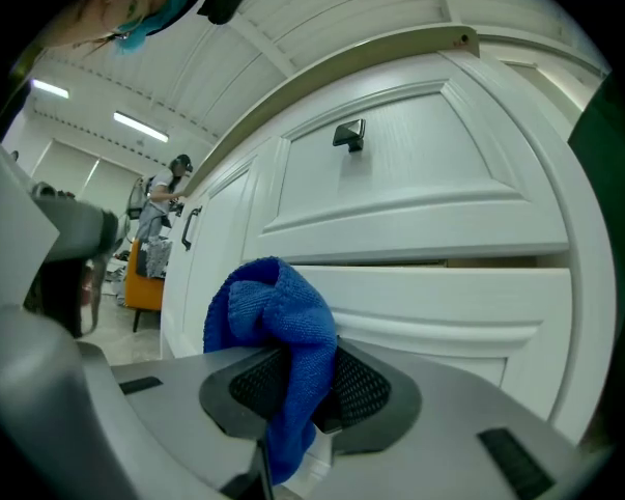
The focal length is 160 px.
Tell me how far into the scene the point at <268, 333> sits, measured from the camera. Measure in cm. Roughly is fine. 8 centimetres.
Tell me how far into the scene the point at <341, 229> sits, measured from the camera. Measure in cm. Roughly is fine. 12 centimetres.
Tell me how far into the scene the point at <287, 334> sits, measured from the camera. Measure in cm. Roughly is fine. 8 centimetres.
